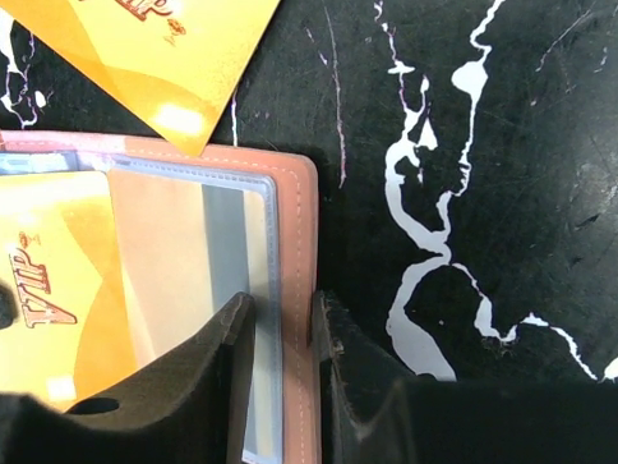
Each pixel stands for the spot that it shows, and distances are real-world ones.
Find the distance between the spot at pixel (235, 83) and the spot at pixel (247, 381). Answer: 7.4 centimeters
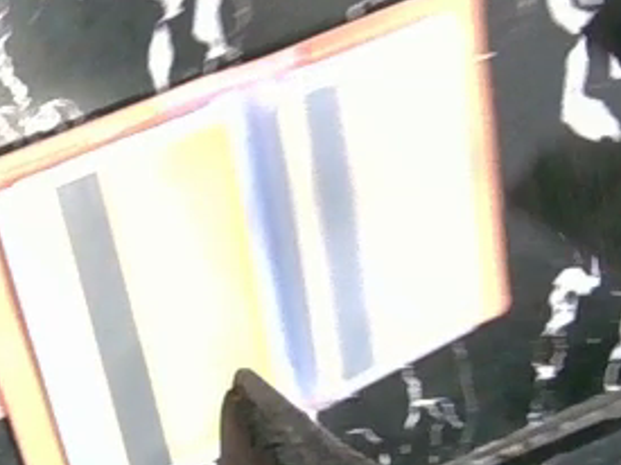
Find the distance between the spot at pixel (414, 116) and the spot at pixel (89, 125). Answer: 9.6 centimeters
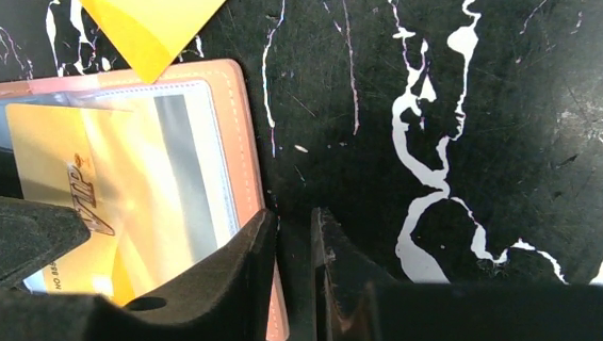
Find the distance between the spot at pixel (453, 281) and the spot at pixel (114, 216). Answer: 12.6 centimeters
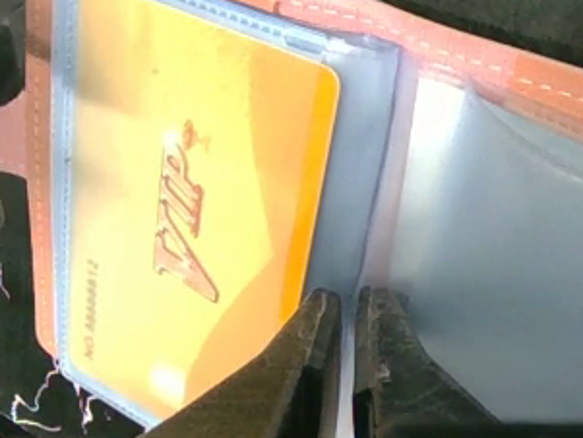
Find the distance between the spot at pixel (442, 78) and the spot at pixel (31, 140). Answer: 9.7 centimeters
